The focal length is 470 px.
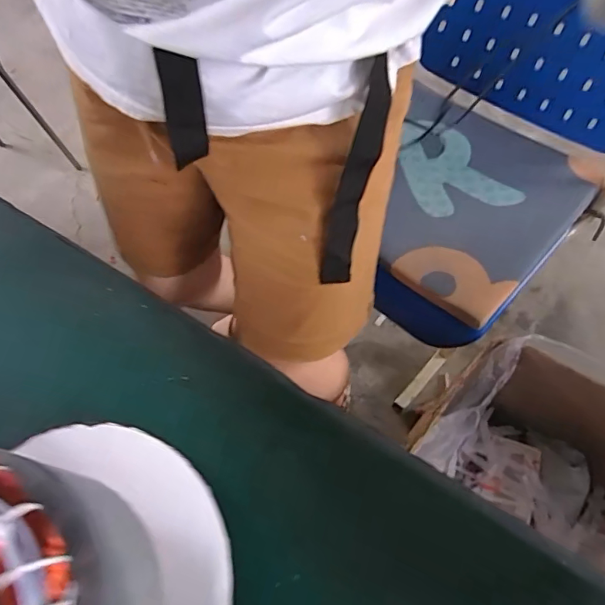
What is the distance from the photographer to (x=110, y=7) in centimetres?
26.7

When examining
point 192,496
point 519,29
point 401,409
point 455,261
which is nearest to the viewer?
point 192,496

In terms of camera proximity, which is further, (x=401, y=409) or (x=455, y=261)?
(x=401, y=409)

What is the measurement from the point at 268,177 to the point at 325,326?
0.192 meters

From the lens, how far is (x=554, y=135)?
890 mm

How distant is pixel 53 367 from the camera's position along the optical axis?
39.6 cm

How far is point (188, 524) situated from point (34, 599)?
0.537 feet

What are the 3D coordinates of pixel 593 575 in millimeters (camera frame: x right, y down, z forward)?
(176, 169, 331)

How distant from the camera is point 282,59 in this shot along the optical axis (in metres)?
0.310

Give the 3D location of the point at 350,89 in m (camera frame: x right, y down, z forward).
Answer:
(0.033, -0.165, 0.364)

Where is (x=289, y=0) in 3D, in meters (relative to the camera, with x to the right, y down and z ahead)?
(-0.010, -0.176, 0.267)

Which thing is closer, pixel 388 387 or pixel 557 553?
pixel 557 553

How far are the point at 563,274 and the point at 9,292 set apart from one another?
1.311 m

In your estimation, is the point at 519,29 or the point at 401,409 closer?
the point at 519,29

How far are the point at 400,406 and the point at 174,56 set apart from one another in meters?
0.952

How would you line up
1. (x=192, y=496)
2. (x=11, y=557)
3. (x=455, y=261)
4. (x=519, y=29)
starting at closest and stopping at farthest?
(x=11, y=557), (x=192, y=496), (x=455, y=261), (x=519, y=29)

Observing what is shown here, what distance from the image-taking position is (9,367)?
0.392 m

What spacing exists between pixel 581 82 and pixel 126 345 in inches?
33.49

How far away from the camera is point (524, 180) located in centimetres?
84.0

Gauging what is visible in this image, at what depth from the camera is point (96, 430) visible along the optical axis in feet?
1.088

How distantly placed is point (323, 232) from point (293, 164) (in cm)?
7.2

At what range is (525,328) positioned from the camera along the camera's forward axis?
128.4 cm

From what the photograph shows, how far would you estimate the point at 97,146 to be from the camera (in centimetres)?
48.5
